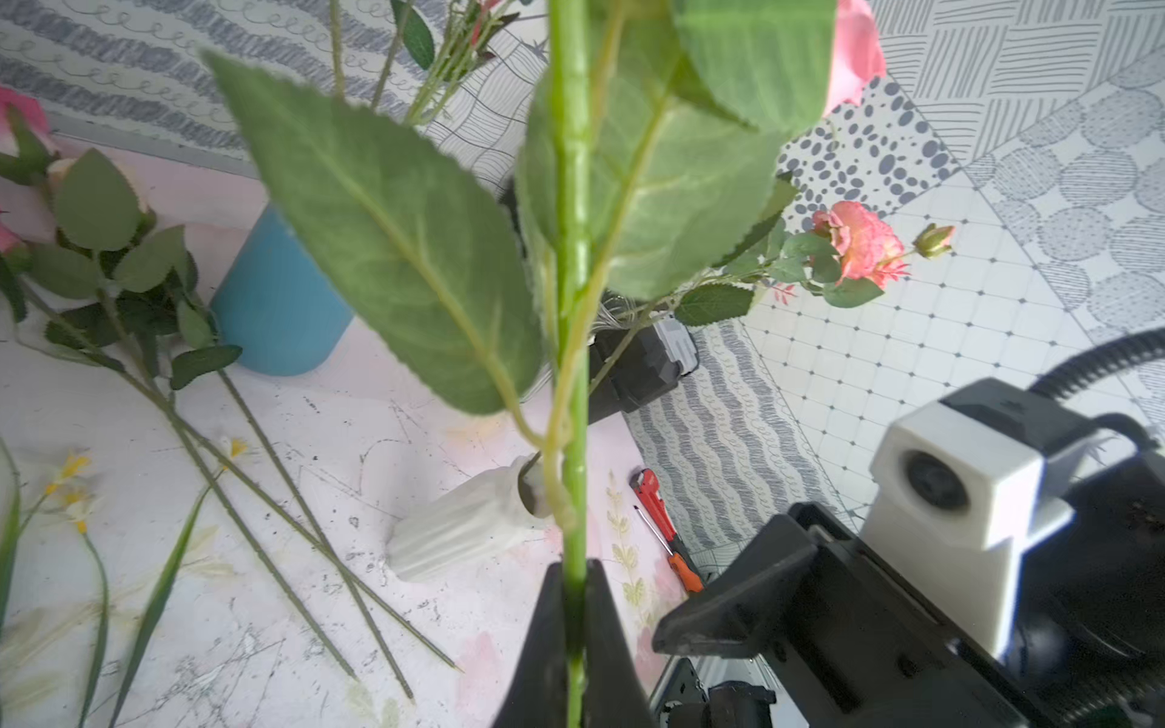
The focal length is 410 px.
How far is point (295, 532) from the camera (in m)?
0.332
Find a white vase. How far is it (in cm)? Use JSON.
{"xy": [479, 519], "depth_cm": 29.8}
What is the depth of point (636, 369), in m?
0.593
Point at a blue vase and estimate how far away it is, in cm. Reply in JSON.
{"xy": [281, 312], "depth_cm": 31.1}
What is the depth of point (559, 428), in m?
0.071
